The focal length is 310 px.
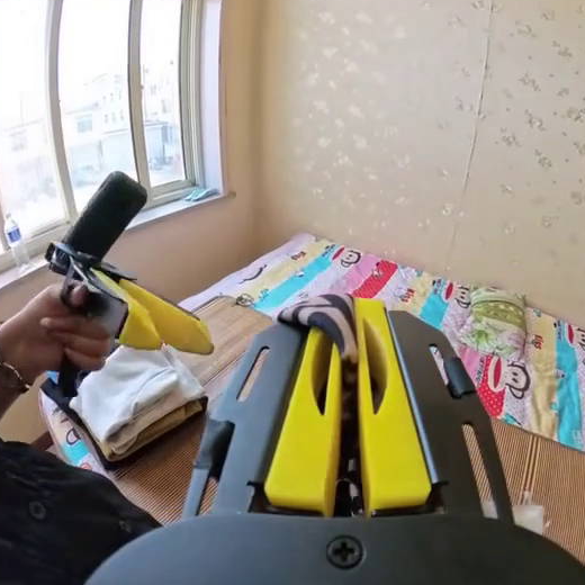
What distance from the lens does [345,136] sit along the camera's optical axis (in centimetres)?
178.6

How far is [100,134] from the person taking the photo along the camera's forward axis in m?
1.67

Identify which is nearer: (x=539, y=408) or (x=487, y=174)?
(x=539, y=408)

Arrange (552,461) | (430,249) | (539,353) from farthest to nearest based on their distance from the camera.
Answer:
(430,249)
(539,353)
(552,461)

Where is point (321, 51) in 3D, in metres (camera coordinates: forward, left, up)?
(1.629, -0.118, 1.483)

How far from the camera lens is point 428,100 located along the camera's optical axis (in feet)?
4.56

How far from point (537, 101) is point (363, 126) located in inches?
37.96

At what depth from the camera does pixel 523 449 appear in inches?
31.37

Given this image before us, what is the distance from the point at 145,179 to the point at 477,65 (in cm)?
209.0

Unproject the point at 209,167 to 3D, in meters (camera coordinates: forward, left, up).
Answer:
(2.192, 0.618, 0.906)

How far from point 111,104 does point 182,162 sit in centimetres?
67.7

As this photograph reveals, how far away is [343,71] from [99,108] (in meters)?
1.48

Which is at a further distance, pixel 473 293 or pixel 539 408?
pixel 473 293

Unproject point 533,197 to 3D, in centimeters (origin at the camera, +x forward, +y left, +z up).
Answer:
(123.6, -118.1, 50.4)

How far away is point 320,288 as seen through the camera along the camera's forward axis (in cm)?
159.6

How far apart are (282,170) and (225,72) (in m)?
0.79

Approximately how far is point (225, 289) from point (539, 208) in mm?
1703

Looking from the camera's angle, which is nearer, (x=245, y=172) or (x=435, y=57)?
(x=435, y=57)

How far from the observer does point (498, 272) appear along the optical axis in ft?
4.94

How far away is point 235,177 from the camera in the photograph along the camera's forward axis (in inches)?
87.19

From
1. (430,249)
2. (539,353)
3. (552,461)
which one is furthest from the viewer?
(430,249)

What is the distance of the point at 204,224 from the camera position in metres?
2.13

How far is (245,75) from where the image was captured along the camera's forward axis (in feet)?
6.33
